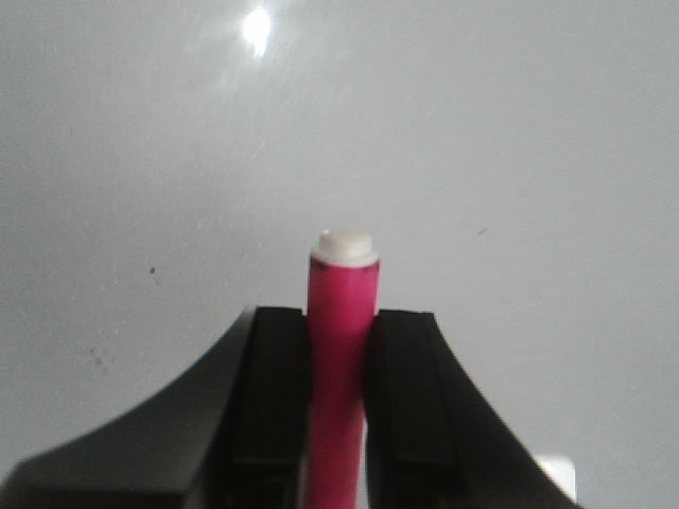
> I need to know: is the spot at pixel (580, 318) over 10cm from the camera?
Yep.
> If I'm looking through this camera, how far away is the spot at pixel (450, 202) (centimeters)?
22.7cm.
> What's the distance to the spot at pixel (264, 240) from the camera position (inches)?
8.6in.
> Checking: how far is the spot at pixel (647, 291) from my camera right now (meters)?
0.230m.
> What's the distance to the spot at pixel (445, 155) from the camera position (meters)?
0.229m.
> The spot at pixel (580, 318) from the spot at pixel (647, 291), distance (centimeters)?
3.3cm.
